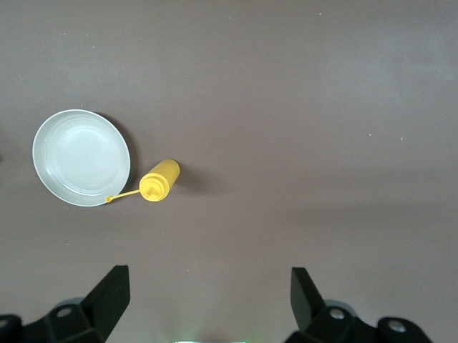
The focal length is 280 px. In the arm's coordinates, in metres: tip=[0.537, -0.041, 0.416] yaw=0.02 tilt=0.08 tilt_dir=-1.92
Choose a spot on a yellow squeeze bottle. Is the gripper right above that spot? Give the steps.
Yellow squeeze bottle: at (156, 184)
Going straight down, the gripper lands at: (229, 163)
Offset right in the picture ≈ -0.110 m
Offset up in the picture ≈ -0.008 m
Picture right, in the arm's axes = (cos(yaw), sin(yaw)) = (cos(0.02), sin(0.02)) = (1.000, 0.020)
Picture up, in the arm's axes = (-sin(yaw), cos(yaw)) = (-0.020, 1.000)
Move = offset right × picture right + offset up × picture up = -0.110 × (1.000, 0.020) + (-0.008) × (-0.020, 1.000) = (-0.110, -0.010) m
New position = tip + move = (0.537, -0.041) + (-0.110, -0.010) = (0.427, -0.051) m
Length of the move = √((-0.110)² + (-0.010)²) = 0.110 m
Lined up (within 0.02 m)? 0.110 ≥ 0.02, so no
